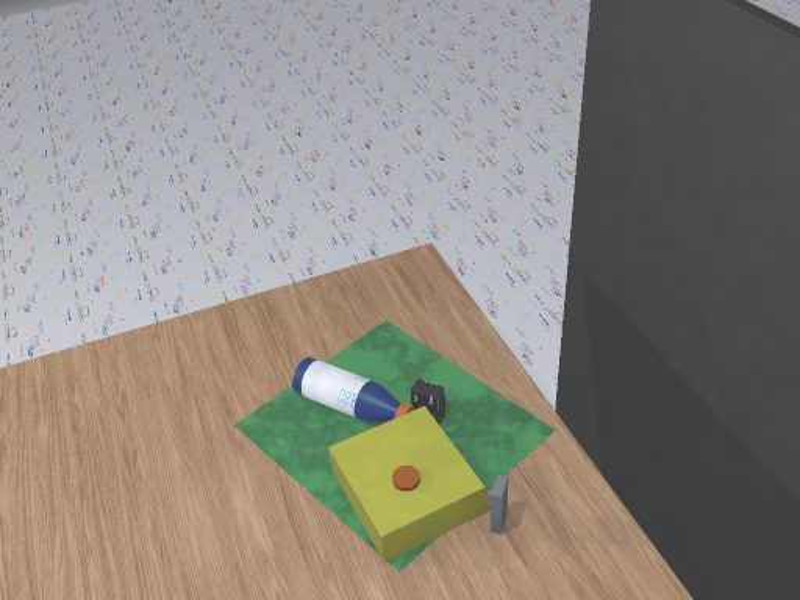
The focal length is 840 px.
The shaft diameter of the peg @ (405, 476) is 32 mm.
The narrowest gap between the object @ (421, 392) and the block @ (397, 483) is 18 mm.
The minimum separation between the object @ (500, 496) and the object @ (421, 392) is 153 mm.
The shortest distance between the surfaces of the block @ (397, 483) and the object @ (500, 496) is 13 mm.
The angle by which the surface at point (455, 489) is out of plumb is 89 degrees.
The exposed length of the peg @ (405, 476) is 7 mm.
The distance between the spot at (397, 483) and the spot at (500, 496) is 121 mm.
